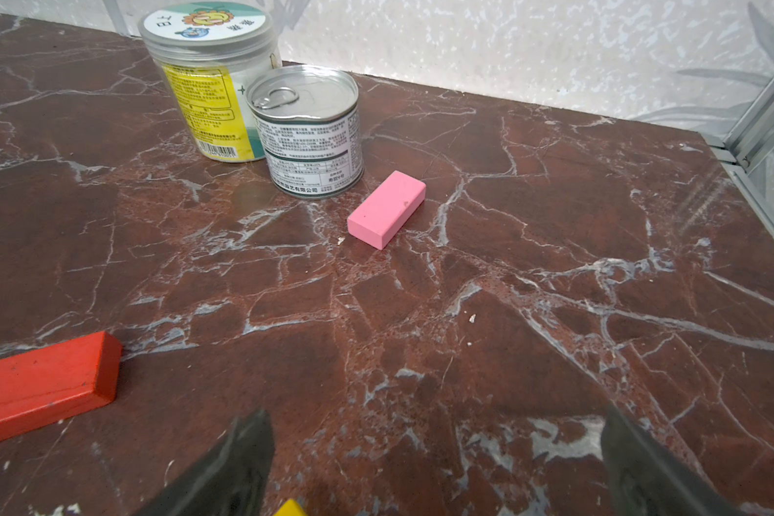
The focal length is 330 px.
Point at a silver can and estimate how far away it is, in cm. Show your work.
Position in the image: (304, 100)
Endpoints: (259, 135), (359, 128)
Span in the image = sqrt((359 - 259)^2 + (135 - 128)^2) = 100 px
Physical span ≈ 6.5 cm
Depth = focal length * physical span / span in the image = 330 * 6.5 / 100 = 21.4 cm
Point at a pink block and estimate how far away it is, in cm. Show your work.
Position in the image: (395, 199)
Endpoints: (360, 239), (412, 178)
Span in the image = sqrt((412 - 360)^2 + (239 - 178)^2) = 80 px
Physical span ≈ 6.1 cm
Depth = focal length * physical span / span in the image = 330 * 6.1 / 80 = 25.2 cm
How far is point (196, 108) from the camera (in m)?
0.238
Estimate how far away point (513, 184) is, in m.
0.290
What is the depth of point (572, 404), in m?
0.176
